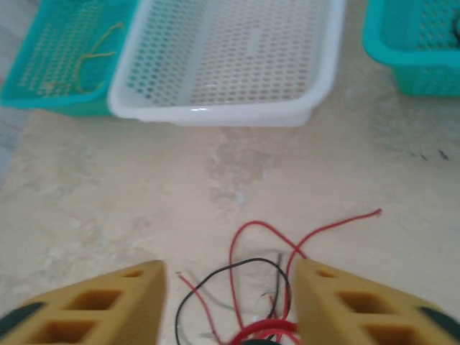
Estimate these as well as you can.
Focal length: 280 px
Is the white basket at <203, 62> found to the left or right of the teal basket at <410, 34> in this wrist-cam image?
left
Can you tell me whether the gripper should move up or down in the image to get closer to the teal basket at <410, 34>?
up
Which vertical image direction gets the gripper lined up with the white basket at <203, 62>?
up
